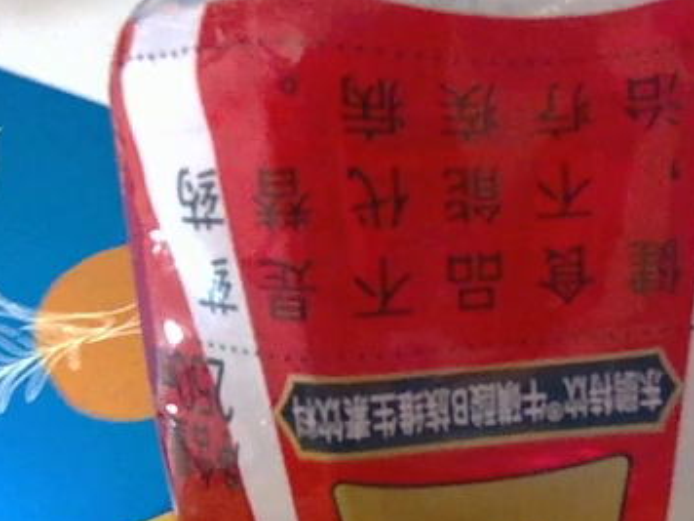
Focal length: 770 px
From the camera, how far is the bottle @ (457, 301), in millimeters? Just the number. 55
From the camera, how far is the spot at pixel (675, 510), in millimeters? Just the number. 59
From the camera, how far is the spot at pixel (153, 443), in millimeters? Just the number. 737
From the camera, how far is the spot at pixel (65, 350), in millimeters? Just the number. 692
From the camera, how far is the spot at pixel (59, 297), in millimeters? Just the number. 688
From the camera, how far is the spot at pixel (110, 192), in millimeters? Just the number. 700
